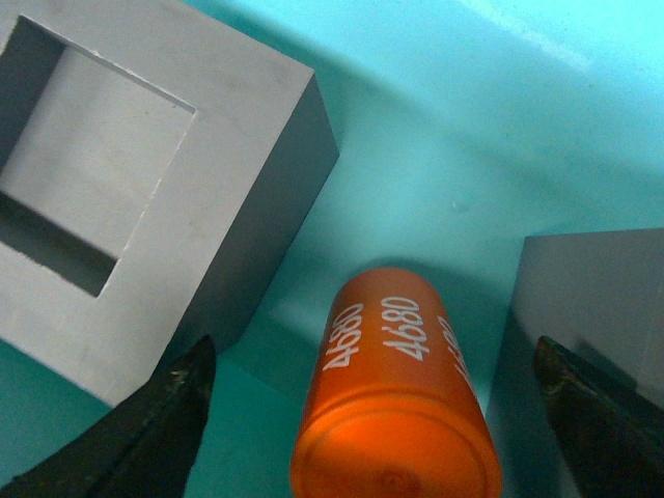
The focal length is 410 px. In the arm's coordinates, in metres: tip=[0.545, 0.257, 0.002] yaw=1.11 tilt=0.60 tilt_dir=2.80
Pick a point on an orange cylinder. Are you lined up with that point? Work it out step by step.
Orange cylinder: at (399, 398)
Spot straight below the gripper: (364, 346)
Error right in the image ~ 0.007 m
Error up in the image ~ -0.007 m
Image right, in the arm's axes = (cos(yaw), sin(yaw)) = (cos(1.11), sin(1.11)) = (0.445, 0.896)
Image up, in the arm's axes = (-sin(yaw), cos(yaw)) = (-0.896, 0.445)
Move = error right * image right + error up * image up = 0.007 * (0.445, 0.896) + (-0.007) * (-0.896, 0.445) = (0.009, 0.003) m
Goal = tip + move = (0.545, 0.257) + (0.009, 0.003) = (0.554, 0.260) m
Distance to move = sqrt(0.009**2 + 0.003**2) = 0.009 m
Lined up (within 0.02 m)? 0.009 < 0.02, so yes
